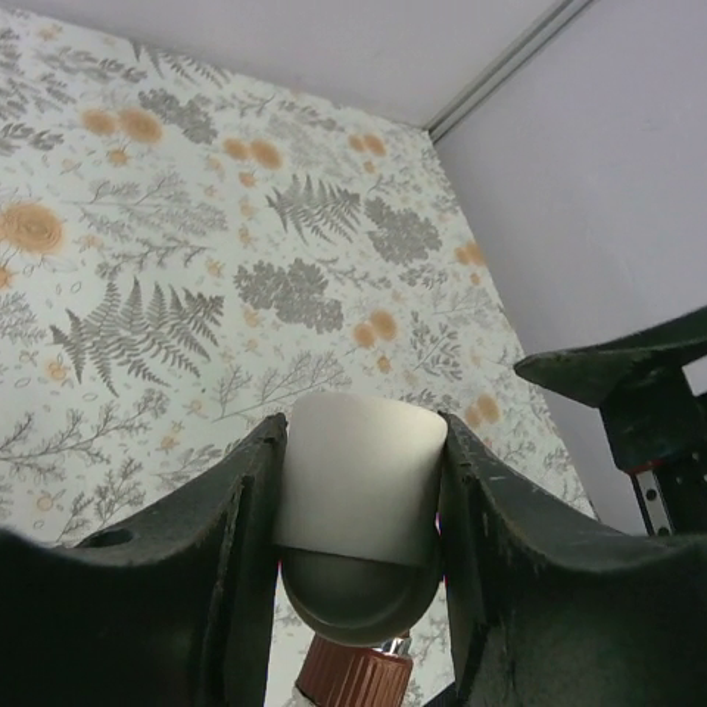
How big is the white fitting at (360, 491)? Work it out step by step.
True size ≈ 3.4 cm
Opposite edges: (352, 557), (373, 397)
Apparent size = √((373 − 352)² + (557 − 397)²) = 161 px
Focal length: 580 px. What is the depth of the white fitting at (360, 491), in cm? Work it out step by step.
Distance from the camera = focal length × true size / apparent size = 580 × 3.4 / 161 = 12.2 cm
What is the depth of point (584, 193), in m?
0.830
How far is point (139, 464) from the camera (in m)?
0.429
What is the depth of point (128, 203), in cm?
51.6
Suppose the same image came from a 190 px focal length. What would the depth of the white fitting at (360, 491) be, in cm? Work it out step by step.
Distance from the camera = focal length × true size / apparent size = 190 × 3.4 / 161 = 4.0 cm
